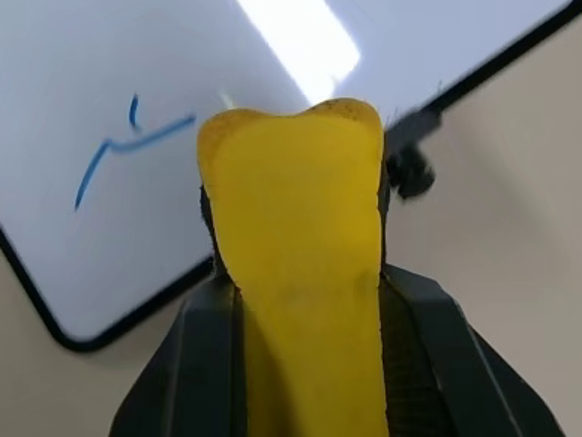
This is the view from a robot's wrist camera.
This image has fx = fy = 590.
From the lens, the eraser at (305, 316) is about ninety millimetres away.
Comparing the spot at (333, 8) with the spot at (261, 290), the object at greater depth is the spot at (333, 8).
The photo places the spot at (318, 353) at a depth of eighty-eight millimetres.
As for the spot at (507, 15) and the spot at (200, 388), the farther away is the spot at (507, 15).
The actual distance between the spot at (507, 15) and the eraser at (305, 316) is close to one hundred thirty-one millimetres.
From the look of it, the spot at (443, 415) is sixty-six millimetres from the camera.
